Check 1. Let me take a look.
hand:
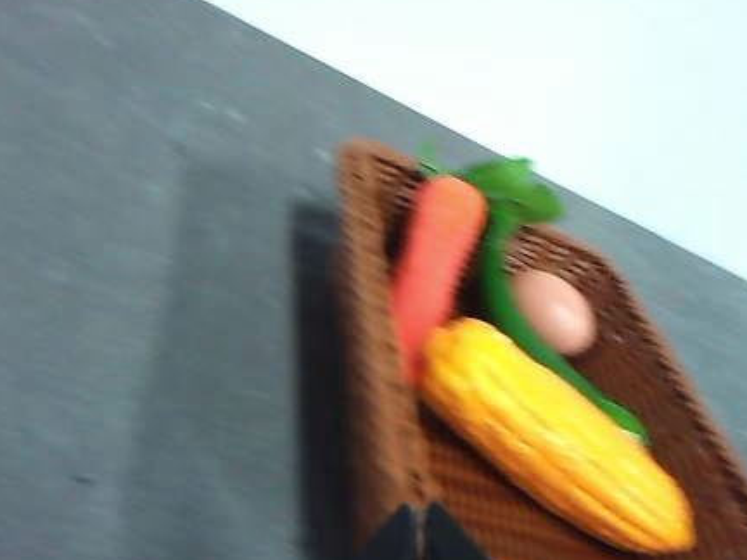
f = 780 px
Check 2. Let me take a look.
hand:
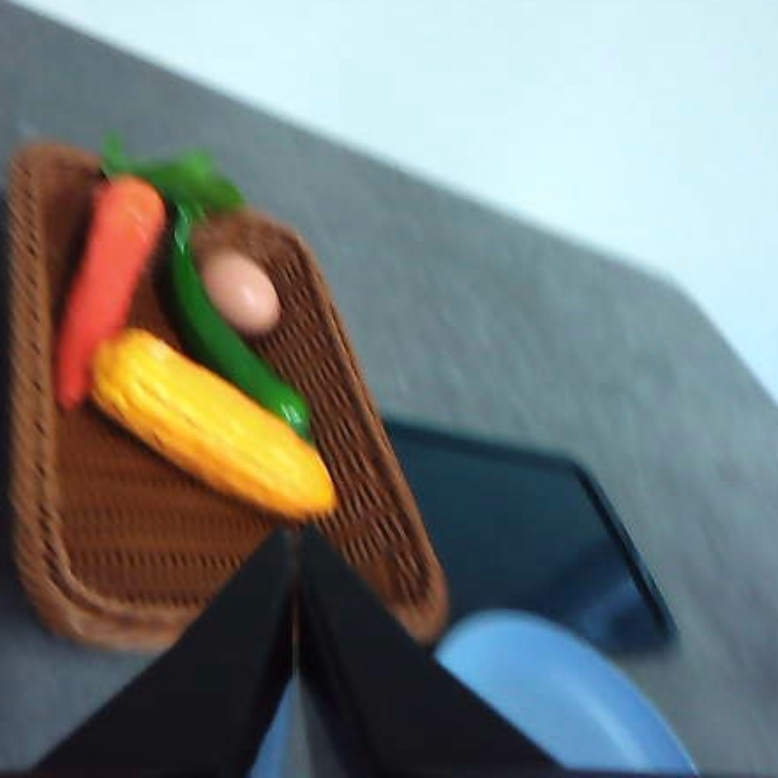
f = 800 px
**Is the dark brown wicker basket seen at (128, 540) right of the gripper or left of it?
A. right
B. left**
B

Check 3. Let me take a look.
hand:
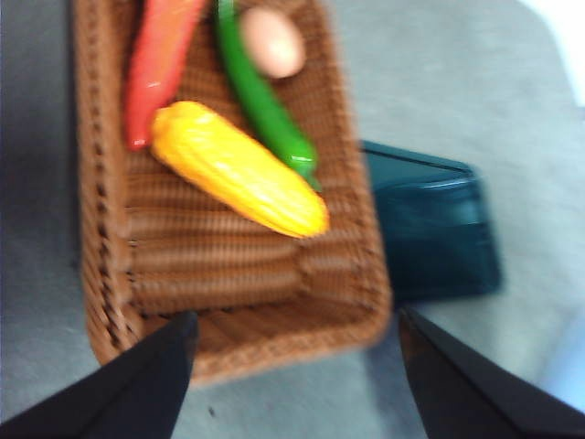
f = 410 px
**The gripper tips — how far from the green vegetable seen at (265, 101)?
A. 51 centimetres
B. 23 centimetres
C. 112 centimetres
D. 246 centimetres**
B

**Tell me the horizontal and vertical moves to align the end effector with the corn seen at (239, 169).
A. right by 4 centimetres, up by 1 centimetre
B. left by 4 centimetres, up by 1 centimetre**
B

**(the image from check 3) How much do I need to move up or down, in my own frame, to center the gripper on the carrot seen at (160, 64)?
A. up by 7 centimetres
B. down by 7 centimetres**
A

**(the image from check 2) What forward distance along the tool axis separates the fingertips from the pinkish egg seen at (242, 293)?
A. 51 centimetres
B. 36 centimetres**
B

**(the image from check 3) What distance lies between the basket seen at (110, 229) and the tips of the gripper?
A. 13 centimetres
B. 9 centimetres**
A

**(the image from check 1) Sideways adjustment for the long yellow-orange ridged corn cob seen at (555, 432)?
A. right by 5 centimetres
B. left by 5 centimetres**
A

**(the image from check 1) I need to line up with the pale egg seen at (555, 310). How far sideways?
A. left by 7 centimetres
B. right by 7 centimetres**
B

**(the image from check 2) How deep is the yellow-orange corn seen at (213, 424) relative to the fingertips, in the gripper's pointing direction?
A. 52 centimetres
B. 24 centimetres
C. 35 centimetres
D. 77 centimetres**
B

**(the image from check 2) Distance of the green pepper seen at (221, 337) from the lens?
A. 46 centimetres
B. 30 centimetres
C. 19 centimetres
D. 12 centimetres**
A

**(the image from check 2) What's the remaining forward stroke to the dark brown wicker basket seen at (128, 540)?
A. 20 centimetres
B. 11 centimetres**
A

